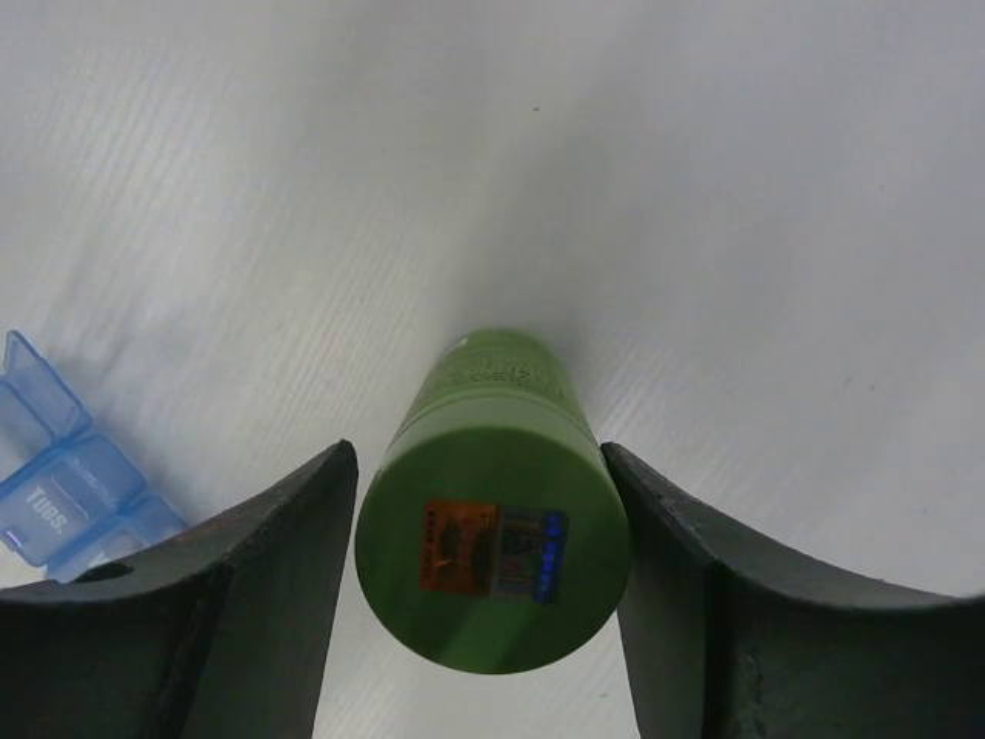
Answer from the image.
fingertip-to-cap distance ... 1.9 inches
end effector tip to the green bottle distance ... 1.8 inches
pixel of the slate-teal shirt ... Can't see any slate-teal shirt
